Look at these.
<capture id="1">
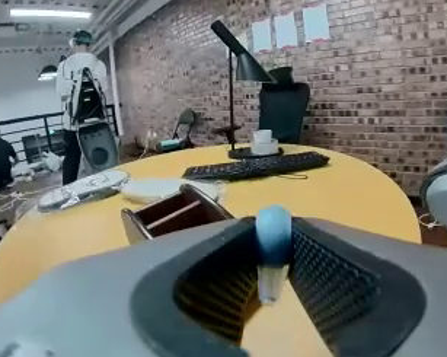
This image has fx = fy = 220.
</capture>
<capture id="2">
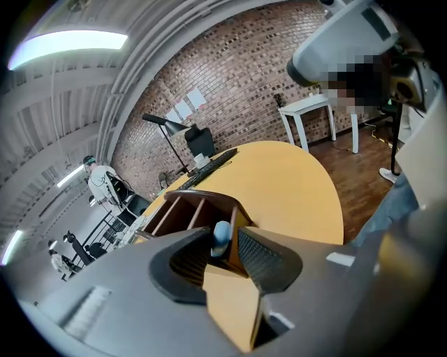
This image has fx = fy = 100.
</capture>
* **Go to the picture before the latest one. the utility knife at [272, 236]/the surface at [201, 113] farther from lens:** the surface at [201, 113]
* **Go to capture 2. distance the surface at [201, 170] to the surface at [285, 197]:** 0.51 meters
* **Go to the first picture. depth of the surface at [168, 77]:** 3.10 meters
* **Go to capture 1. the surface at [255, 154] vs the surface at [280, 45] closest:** the surface at [255, 154]
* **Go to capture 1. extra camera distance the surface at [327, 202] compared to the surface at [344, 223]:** 0.08 meters
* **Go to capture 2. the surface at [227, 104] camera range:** 1.40 meters
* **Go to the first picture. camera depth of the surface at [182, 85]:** 2.90 meters
